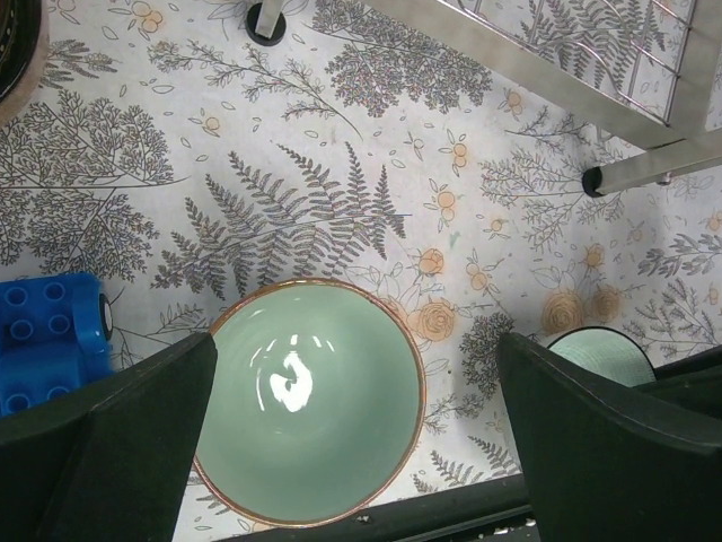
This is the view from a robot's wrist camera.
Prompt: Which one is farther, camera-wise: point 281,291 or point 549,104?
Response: Point 549,104 sits farther back.

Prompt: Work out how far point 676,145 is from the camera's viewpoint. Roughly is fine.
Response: Point 676,145 sits about 0.30 m away.

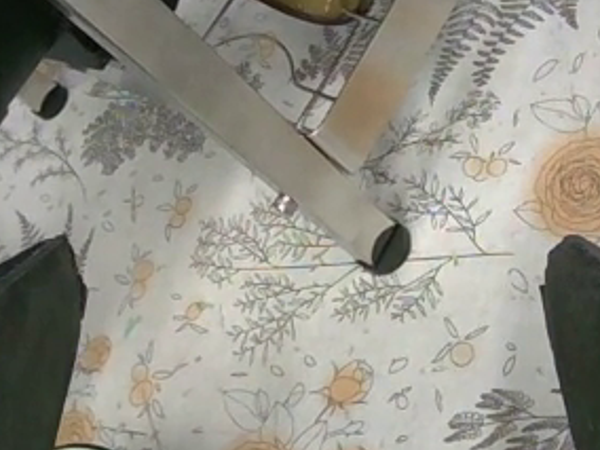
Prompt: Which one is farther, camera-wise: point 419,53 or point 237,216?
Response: Point 237,216 sits farther back.

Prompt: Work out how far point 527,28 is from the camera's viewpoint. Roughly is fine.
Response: Point 527,28 sits about 0.38 m away.

